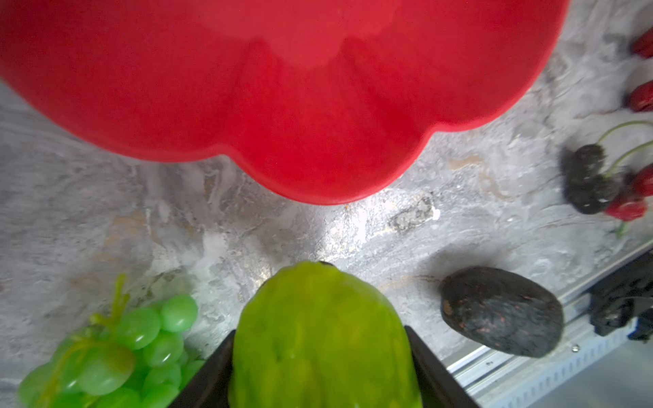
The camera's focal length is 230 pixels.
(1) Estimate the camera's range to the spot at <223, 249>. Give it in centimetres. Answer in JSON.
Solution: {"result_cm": 14.5}
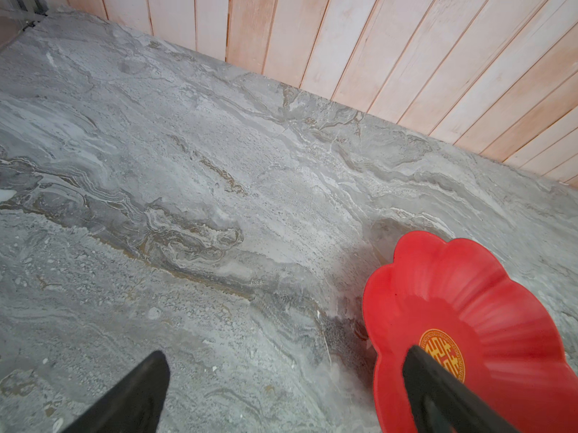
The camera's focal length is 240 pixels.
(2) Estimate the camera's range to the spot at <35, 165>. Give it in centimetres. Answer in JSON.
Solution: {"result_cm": 24.5}
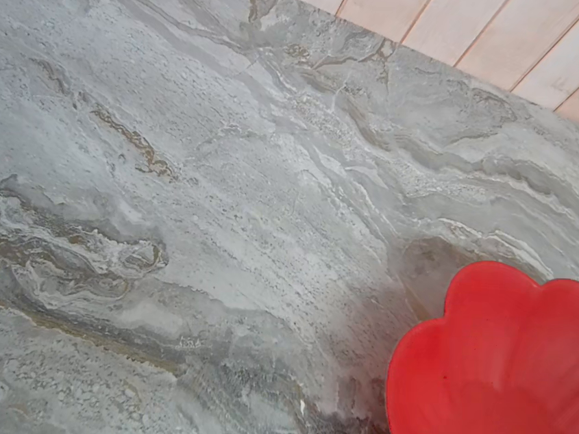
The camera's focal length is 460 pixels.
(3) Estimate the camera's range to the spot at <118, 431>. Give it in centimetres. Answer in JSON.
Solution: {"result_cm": 21.7}
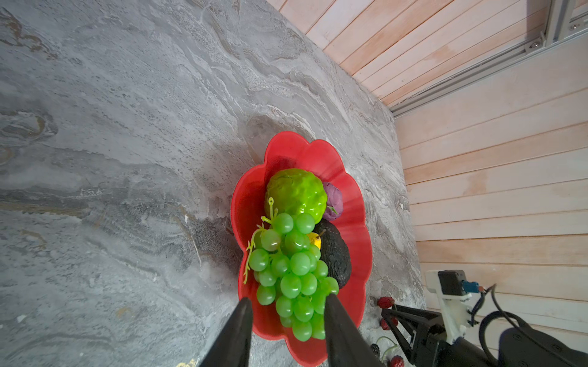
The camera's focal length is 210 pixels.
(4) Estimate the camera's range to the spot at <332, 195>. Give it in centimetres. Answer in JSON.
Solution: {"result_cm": 28.5}
